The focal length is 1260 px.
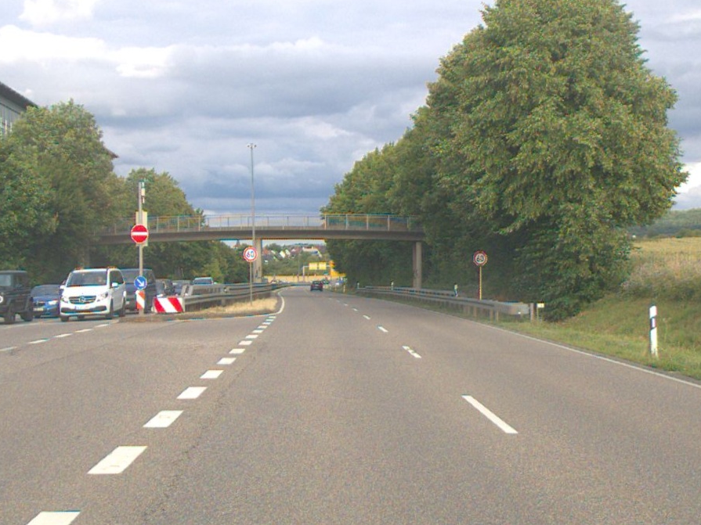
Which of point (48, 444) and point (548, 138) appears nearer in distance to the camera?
point (48, 444)

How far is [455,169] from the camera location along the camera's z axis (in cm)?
4988

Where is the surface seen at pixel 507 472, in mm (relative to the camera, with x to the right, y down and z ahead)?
(1247, 1582, 9990)

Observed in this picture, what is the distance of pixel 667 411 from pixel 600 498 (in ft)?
20.7

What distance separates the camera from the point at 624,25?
51.4 metres

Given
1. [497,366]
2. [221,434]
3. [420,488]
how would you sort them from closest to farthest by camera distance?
[420,488] → [221,434] → [497,366]

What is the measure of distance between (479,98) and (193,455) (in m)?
38.5

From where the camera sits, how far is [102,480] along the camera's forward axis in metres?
9.44

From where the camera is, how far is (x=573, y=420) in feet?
46.0

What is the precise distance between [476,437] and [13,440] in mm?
4359

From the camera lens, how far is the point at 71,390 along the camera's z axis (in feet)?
56.2

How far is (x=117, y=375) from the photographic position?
1988cm

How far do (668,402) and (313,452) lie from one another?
6.50 m

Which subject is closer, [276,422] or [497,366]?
[276,422]

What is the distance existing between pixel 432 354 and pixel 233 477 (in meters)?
16.2

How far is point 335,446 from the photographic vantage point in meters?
11.5

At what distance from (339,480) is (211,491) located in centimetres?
102

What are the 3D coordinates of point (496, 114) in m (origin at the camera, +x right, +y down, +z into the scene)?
(5.41, -5.25, 47.00)

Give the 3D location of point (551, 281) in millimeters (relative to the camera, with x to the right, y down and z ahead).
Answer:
(7774, 688, 48928)

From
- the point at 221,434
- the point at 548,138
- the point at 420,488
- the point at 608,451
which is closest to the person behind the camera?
the point at 420,488

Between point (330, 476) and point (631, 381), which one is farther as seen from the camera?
point (631, 381)

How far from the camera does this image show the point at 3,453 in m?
11.0

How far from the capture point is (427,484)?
943 cm
